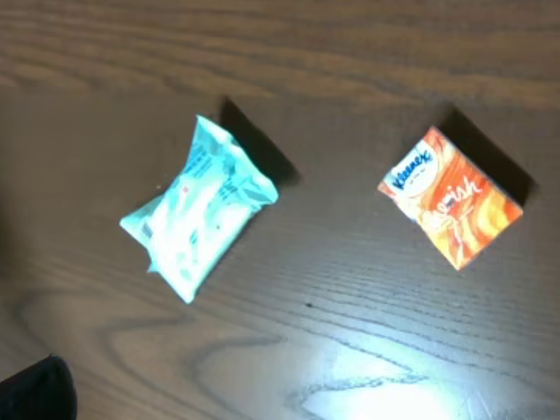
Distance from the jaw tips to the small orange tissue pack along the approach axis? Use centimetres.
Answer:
20.1 cm
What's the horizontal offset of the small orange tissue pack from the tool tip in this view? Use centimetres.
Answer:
Right: 7.2 cm
